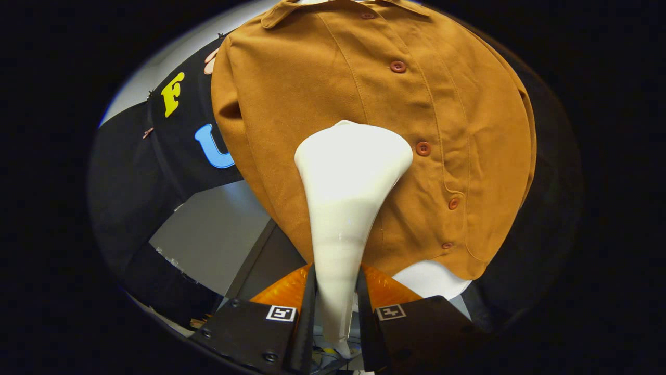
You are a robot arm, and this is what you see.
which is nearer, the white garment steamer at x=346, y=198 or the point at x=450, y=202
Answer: white garment steamer at x=346, y=198
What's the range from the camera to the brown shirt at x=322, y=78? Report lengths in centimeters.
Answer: 12.8
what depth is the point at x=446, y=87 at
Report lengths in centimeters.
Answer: 10.6
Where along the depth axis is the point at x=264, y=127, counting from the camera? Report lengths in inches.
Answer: 6.3
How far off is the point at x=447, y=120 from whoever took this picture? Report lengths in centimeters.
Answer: 12.6
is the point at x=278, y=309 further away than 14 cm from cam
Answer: nope
